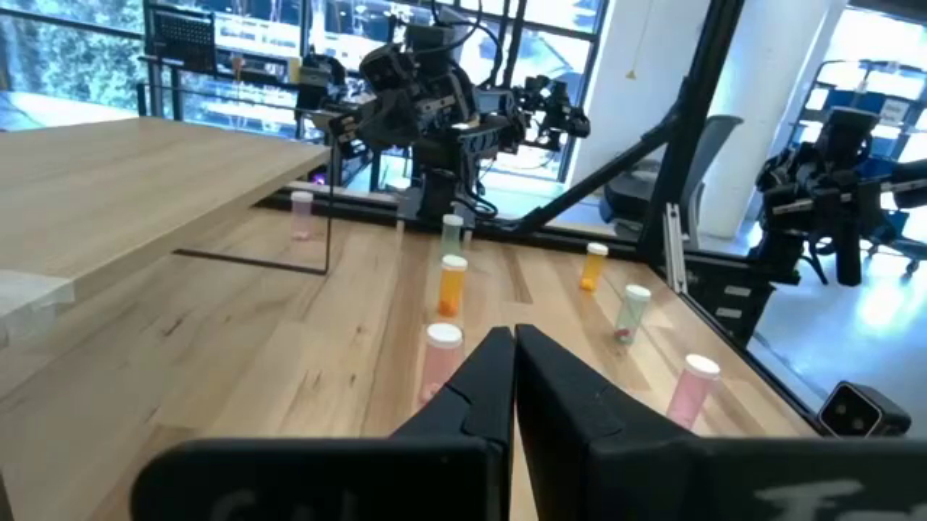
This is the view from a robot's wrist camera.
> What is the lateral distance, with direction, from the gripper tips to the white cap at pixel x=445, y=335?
Left by 0.028 meters.
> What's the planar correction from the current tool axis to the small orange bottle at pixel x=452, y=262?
Left by 0.028 meters, then down by 0.110 meters.
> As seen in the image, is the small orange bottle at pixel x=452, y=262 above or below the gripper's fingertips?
Above.
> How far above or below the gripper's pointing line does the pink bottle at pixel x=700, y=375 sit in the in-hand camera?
Down by 0.152 meters.
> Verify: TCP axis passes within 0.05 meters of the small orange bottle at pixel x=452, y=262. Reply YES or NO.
NO.
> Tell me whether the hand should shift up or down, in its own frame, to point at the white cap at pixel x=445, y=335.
Down.
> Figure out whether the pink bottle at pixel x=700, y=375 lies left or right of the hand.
Right.
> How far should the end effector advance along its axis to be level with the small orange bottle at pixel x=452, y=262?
0.365 meters.
